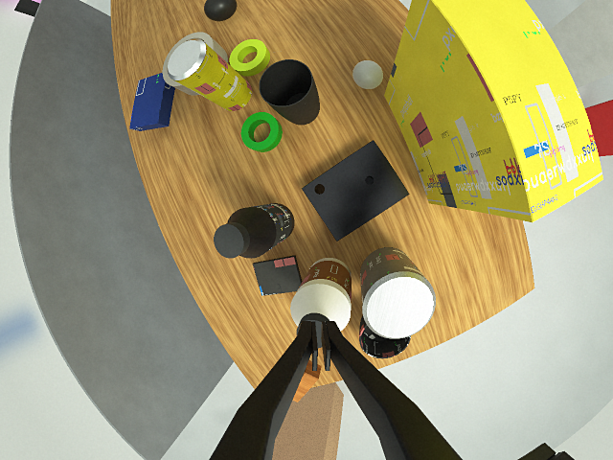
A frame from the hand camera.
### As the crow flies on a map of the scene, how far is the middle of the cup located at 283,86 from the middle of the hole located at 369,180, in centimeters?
about 13.3 centimetres

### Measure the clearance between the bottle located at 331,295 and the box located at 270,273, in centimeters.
about 0.8 centimetres

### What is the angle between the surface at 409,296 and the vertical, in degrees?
about 90°

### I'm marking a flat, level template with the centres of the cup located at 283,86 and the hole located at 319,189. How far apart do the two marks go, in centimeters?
about 11.6 centimetres

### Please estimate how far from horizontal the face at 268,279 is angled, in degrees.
about 0°

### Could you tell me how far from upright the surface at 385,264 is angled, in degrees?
about 0°

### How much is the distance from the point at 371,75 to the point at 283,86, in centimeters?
about 11.0 centimetres

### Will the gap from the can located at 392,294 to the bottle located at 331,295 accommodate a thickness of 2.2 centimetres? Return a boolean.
false

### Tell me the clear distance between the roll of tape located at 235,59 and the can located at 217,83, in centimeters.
about 0.8 centimetres

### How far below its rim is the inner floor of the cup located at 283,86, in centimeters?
about 8.6 centimetres

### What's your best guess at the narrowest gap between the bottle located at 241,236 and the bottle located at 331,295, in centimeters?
about 5.1 centimetres

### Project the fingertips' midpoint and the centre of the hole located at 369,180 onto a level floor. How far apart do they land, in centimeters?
about 10.8 centimetres

